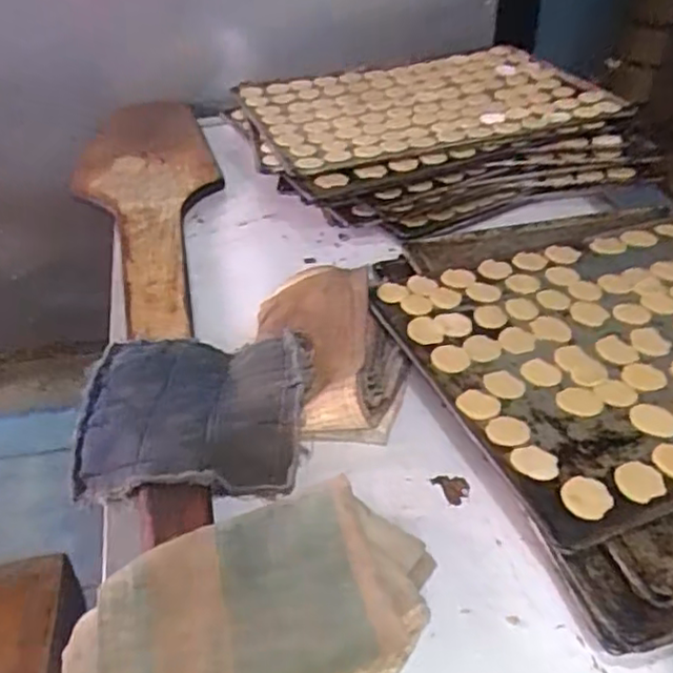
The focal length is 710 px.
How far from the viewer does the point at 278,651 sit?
15.71 inches

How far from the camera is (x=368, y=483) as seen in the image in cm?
54.1

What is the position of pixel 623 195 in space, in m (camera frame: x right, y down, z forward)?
(0.376, -0.186, 0.931)

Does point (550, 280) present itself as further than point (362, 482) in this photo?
Yes

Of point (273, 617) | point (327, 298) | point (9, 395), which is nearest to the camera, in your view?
point (273, 617)

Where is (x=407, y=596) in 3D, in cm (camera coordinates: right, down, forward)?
(4.3, 15.9, 43.2)

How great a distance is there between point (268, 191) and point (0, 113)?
565mm

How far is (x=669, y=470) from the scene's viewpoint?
48.6cm

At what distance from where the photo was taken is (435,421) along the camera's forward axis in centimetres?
60.0

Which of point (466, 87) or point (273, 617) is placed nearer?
point (273, 617)

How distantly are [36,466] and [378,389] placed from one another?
4.275 feet

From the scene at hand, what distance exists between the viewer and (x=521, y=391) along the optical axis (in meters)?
0.56

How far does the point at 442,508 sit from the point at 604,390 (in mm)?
162

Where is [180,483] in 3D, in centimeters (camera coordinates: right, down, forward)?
(-11.4, 10.7, 51.6)

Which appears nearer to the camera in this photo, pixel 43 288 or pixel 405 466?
pixel 405 466

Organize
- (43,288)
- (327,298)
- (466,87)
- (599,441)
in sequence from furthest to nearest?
(43,288) > (466,87) > (327,298) > (599,441)

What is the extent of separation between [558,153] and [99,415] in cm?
63.7

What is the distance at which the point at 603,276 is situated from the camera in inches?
27.57

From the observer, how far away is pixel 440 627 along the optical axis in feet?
1.45

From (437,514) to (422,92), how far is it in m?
0.70

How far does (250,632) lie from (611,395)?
326 mm

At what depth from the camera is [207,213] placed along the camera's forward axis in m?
0.93

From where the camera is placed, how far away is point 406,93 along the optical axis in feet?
3.34
